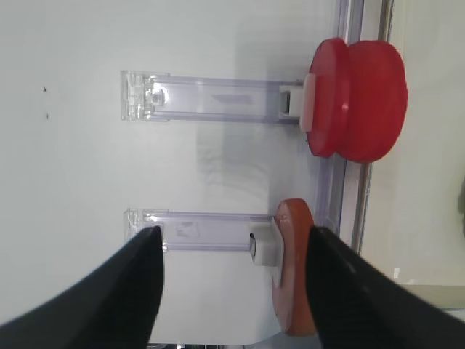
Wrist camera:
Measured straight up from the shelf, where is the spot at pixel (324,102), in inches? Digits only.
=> 2.6
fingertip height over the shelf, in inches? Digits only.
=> 7.2
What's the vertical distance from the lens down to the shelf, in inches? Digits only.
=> 11.6
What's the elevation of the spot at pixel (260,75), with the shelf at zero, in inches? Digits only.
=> 0.0
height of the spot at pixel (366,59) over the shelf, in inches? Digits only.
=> 2.3
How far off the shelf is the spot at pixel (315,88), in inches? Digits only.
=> 1.9
